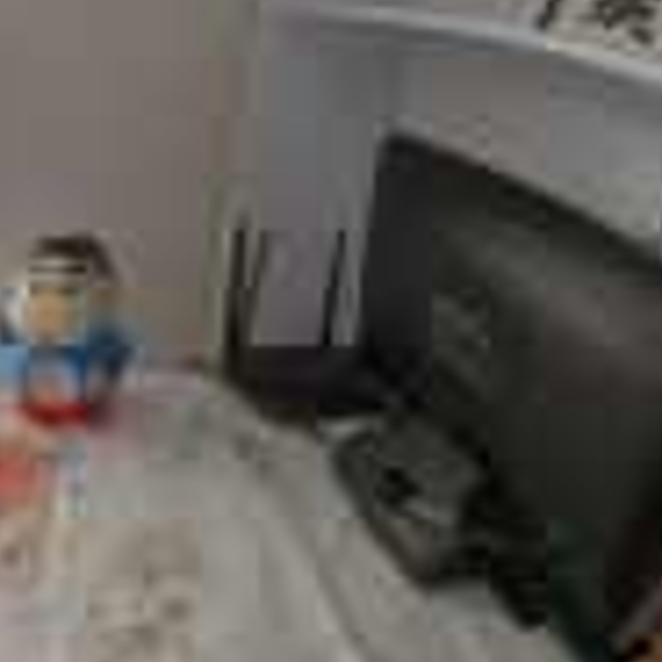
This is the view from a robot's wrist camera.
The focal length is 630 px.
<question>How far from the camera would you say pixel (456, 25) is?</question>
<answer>61.8 centimeters.</answer>
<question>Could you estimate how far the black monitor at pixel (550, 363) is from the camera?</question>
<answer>51.2 centimeters.</answer>
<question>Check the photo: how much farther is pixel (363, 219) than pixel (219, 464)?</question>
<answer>42.6 centimeters.</answer>
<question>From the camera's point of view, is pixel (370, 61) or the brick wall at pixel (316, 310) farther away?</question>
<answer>I'd need a view that shows the brick wall, and this one doesn't.</answer>
